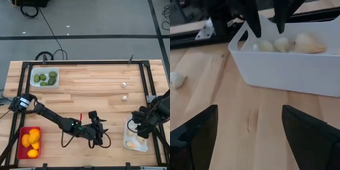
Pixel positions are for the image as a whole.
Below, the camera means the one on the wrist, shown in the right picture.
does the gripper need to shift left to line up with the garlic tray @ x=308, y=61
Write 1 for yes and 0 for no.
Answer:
0
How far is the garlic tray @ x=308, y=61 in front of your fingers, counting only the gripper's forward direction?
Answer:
around 0.102 meters
